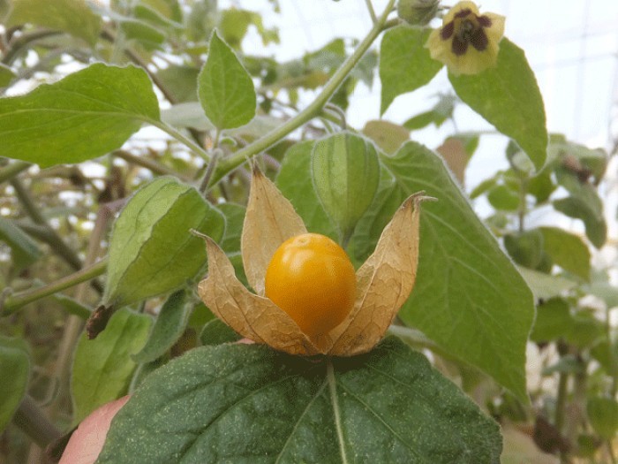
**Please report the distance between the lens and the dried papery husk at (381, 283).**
16.1 centimeters

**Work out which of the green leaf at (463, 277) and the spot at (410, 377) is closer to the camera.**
the spot at (410, 377)

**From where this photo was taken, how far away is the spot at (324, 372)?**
16.3 centimeters

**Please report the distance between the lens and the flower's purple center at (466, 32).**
20.7 centimeters

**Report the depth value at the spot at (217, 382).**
15.4 centimeters

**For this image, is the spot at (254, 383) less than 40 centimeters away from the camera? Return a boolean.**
true

